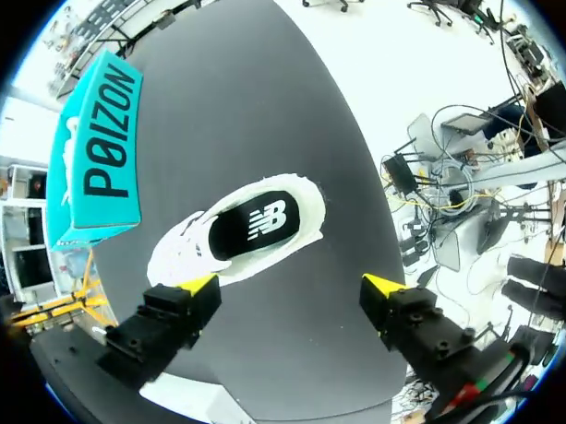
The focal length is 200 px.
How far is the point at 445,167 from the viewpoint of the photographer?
0.678 m

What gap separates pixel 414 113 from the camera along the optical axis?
0.904m

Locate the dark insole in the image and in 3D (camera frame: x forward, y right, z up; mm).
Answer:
(258, 224), at (228, -29, -15)

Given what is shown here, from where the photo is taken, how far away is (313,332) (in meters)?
0.261

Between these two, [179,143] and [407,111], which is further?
[407,111]

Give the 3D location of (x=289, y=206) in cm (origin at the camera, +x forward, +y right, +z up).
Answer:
(21.8, 0.7, 0.7)

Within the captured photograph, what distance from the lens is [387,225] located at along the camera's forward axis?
0.811 ft

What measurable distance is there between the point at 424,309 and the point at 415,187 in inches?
38.08

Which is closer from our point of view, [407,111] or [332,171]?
[332,171]

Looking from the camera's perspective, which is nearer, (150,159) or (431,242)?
(150,159)

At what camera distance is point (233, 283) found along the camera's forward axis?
10.90 inches

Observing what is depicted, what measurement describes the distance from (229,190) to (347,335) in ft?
0.962

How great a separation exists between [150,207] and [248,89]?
0.886ft

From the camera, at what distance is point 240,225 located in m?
0.232

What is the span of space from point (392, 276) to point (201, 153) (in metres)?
0.351

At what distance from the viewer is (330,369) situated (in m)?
0.258

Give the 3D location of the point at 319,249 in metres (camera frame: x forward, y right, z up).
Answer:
(0.260, 0.049, -0.051)

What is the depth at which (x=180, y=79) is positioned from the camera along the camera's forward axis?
0.294 meters
